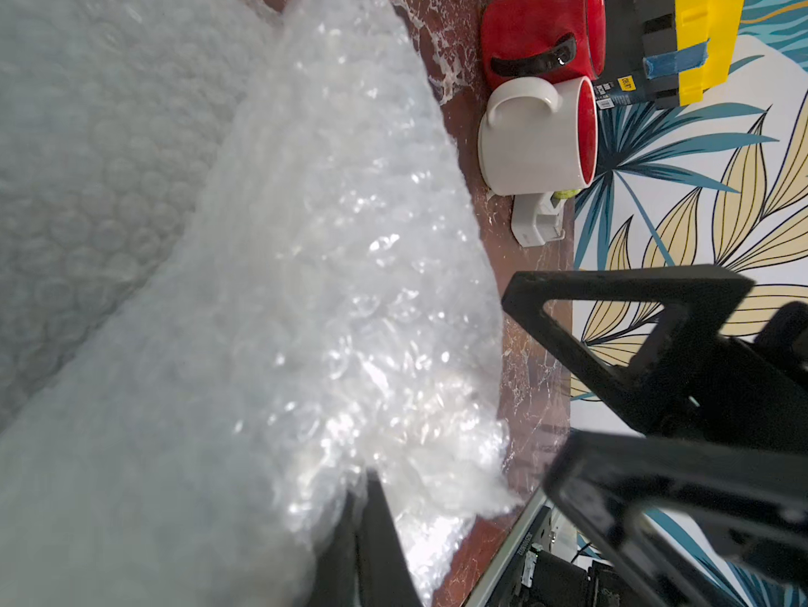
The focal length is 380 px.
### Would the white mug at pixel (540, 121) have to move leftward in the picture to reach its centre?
yes

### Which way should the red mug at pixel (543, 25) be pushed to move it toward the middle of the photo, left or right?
left

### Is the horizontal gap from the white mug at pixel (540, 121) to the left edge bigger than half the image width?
yes

